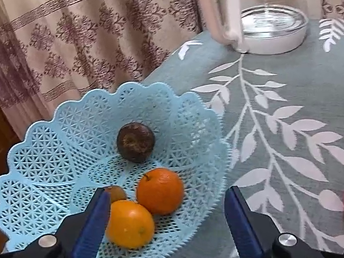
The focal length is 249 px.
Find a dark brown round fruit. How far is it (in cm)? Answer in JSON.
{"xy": [135, 141], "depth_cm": 24.8}
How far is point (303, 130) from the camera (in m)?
0.230
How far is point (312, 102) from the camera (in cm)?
25.4
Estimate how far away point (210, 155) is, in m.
0.204
